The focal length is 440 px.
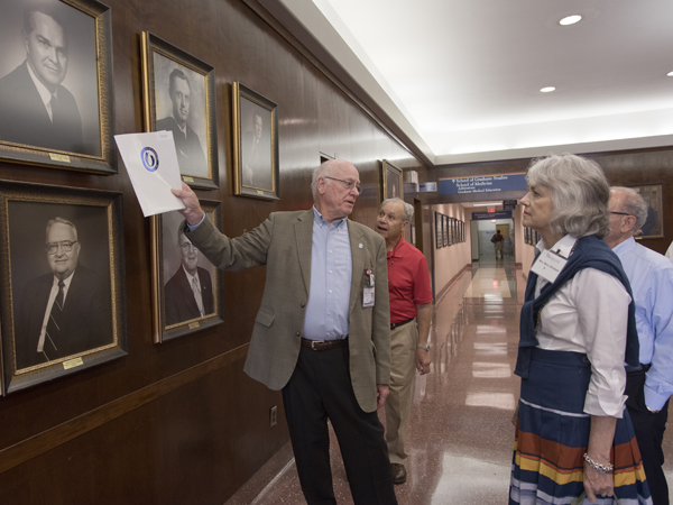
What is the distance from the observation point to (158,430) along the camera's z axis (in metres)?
2.10

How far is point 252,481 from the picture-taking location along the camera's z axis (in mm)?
2836

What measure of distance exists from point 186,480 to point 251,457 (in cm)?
68

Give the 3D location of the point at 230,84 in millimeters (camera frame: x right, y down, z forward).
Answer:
(-658, -1041, 2711)

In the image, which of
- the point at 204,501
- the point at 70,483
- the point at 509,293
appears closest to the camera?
the point at 70,483

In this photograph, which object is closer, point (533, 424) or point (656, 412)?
point (533, 424)

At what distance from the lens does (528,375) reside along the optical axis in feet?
5.00

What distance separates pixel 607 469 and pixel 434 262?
383 inches

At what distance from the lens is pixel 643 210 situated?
219cm

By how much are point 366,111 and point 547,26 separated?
7.56 feet

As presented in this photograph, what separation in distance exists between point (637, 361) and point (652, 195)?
989 cm

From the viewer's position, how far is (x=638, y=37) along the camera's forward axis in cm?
558

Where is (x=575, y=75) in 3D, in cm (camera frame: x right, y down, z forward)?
(379, -280, 691)

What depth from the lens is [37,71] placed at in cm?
152

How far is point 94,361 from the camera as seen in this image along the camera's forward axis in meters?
1.73

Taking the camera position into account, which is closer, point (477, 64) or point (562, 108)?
point (477, 64)

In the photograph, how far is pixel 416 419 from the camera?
151 inches

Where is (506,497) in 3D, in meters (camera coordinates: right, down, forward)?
(1.03, 1.48, 2.64)

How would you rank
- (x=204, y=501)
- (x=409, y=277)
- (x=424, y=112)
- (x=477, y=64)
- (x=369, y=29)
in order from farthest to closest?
(x=424, y=112)
(x=477, y=64)
(x=369, y=29)
(x=409, y=277)
(x=204, y=501)

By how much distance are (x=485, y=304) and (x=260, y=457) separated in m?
8.07

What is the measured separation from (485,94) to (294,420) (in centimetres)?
733

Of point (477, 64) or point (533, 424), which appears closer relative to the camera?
point (533, 424)

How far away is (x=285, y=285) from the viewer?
1.93 meters
